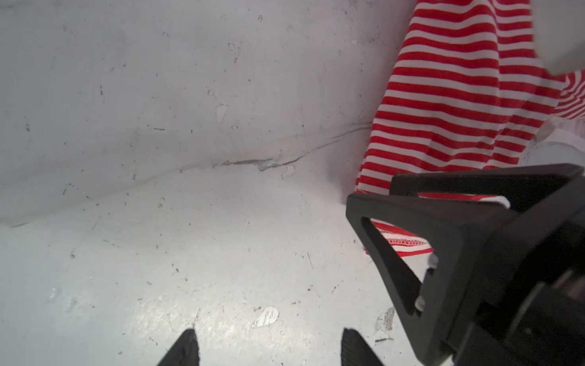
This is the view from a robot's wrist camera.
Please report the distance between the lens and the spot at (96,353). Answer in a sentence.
I'd estimate 14.1 cm.
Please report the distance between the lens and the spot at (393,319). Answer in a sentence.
I'd estimate 21.9 cm.
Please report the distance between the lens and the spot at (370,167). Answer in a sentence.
I'd estimate 19.4 cm.
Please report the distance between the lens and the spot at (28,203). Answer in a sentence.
I'd estimate 12.9 cm.
